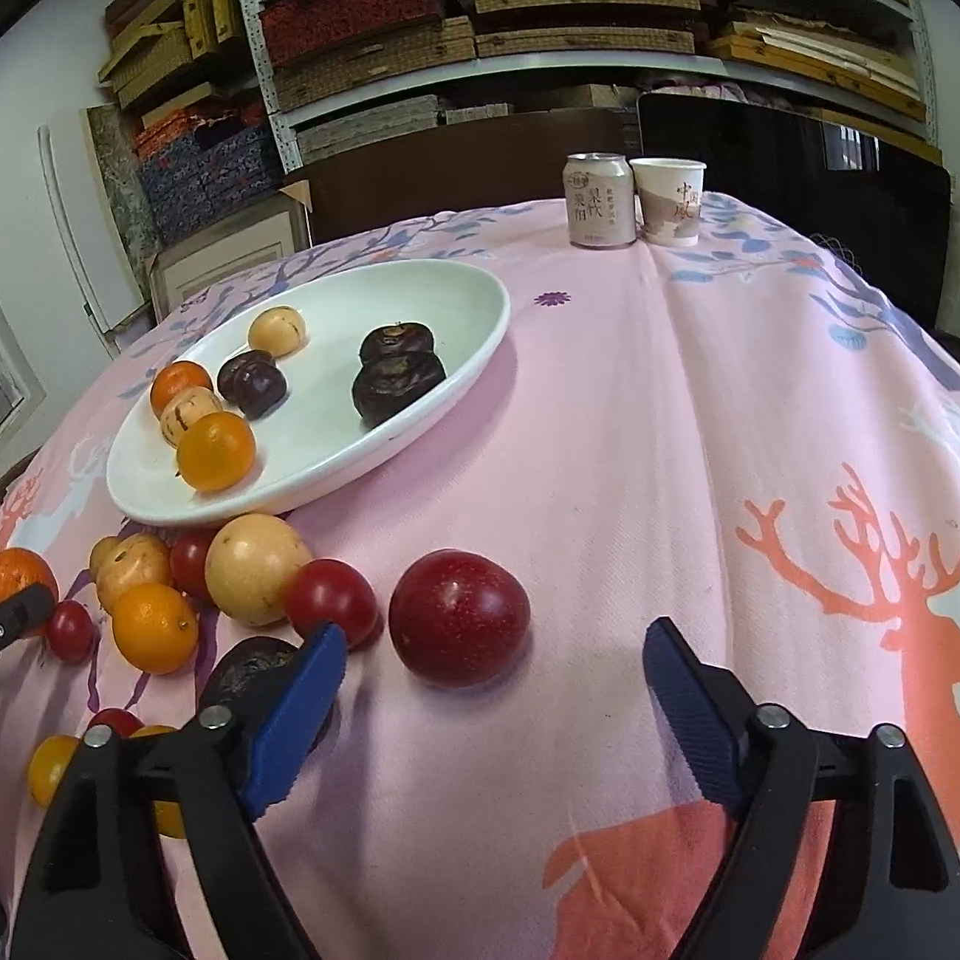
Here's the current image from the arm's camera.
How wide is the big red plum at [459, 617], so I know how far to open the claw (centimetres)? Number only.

4

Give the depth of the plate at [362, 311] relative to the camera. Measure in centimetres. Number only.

30

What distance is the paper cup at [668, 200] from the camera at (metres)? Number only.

0.32

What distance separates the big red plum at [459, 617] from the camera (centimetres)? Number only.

11

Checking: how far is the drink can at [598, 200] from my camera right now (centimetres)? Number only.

33

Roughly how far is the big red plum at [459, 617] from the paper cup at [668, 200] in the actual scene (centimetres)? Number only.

40

